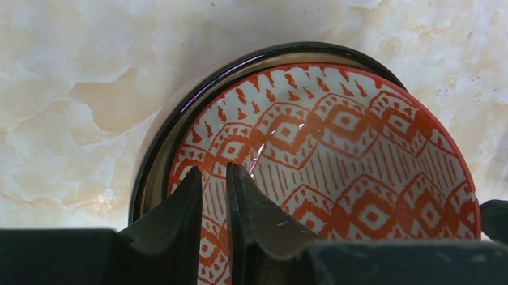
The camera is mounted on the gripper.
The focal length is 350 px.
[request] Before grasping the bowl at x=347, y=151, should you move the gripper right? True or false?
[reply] true
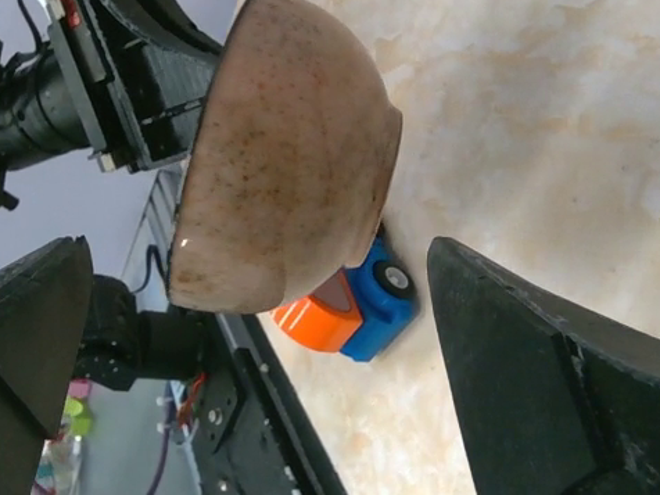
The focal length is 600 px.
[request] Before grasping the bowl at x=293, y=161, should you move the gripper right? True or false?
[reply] true
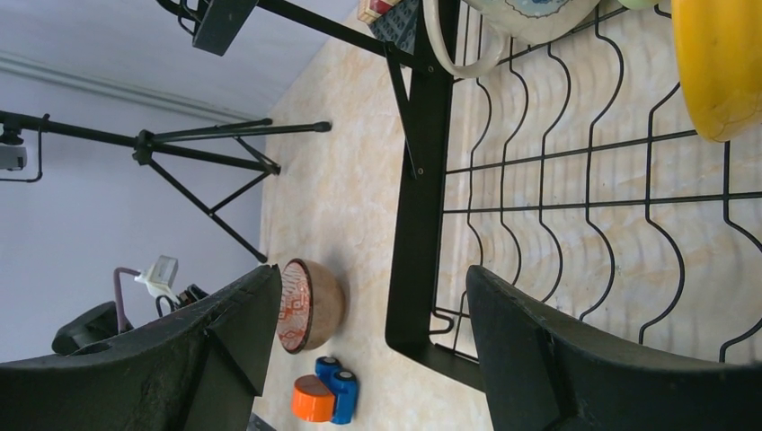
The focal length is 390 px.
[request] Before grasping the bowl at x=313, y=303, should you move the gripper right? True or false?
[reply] false
